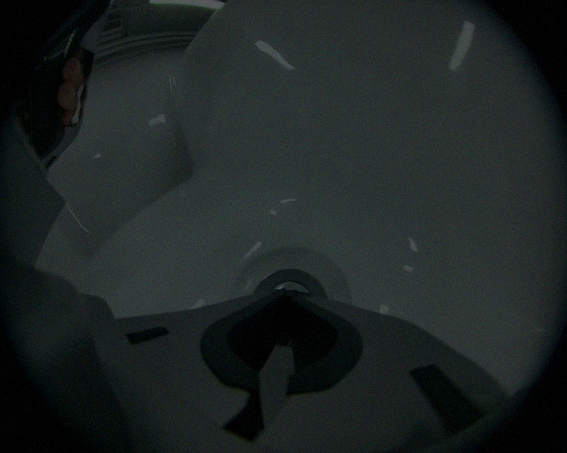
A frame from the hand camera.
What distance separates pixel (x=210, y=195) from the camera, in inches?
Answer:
19.7 inches
